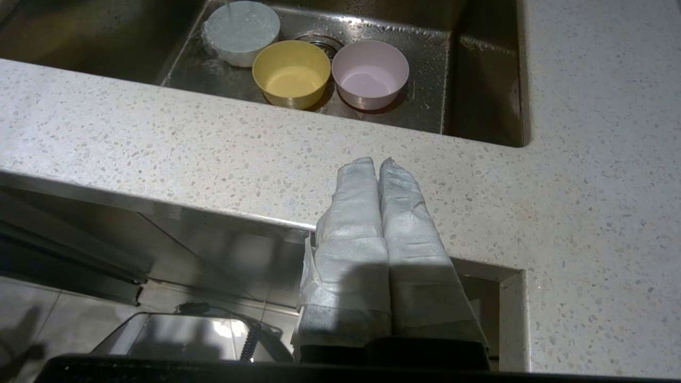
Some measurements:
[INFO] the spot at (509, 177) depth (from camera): 23 cm
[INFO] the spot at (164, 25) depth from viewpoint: 50 cm
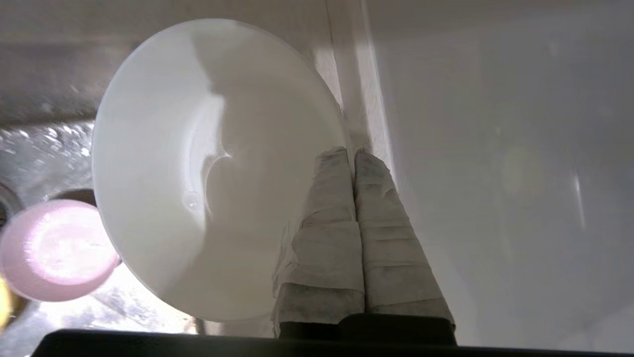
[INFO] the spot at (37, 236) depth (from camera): 40 cm
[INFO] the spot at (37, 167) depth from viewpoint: 41 cm
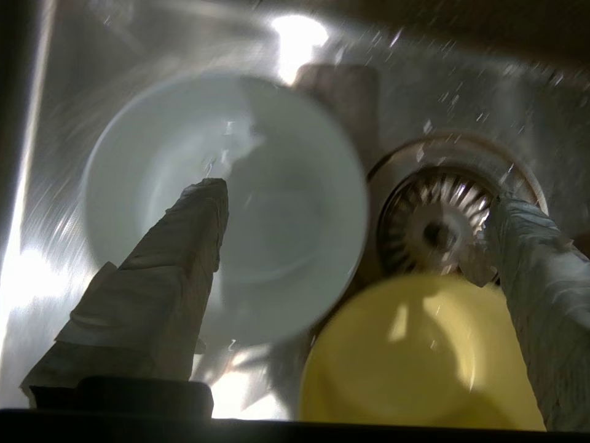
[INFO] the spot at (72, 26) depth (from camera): 22 cm
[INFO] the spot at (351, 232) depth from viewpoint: 22 cm
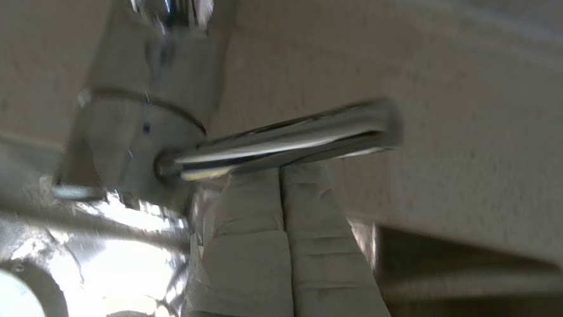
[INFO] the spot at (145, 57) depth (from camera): 13 cm
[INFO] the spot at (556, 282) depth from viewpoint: 26 cm
